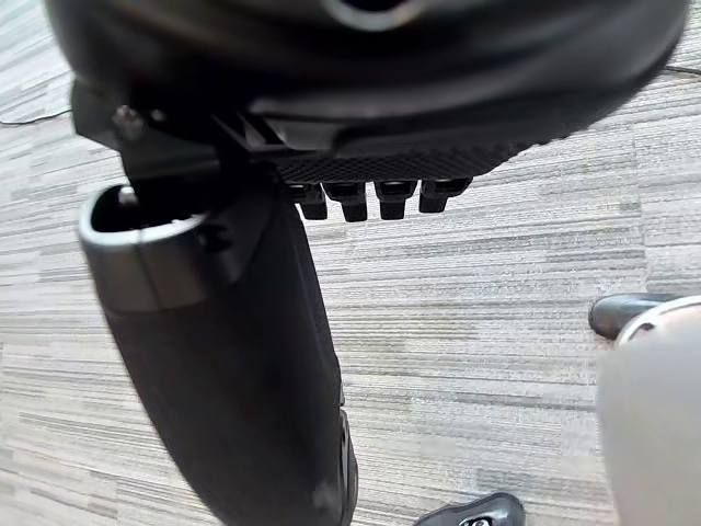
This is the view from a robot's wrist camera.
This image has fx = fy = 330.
Seen from the camera, the point at (594, 477) lies at a depth of fifty centimetres.
Relative to the camera, the point at (114, 470) sits at a depth of seventy-seven centimetres.
The point at (305, 438) lies at roughly six centimetres from the camera.
Of the two, the point at (553, 231) and the point at (348, 331), the one nearest the camera is the point at (553, 231).
From where the picture was taken, the point at (424, 441) is about fifty-eight centimetres away.
The range from the camera to the point at (365, 290) is sixty-four centimetres.
